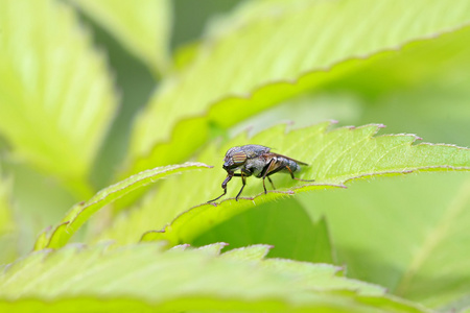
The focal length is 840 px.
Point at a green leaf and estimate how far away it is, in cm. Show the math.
Position in the image: (101, 201)
Edge pixels: (34, 245), (204, 164)
Apparent size = sqrt((204 - 34)**2 + (245 - 164)**2) = 188 px
Physical size ~ 1.5 cm
Distance from the camera = focal length * physical size / apparent size = 840 * 1.5 / 188 = 6.7 cm
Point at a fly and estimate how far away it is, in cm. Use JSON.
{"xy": [256, 165], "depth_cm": 8.4}
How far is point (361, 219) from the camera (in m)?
0.082
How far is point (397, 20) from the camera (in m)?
0.084
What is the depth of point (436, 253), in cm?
7.9
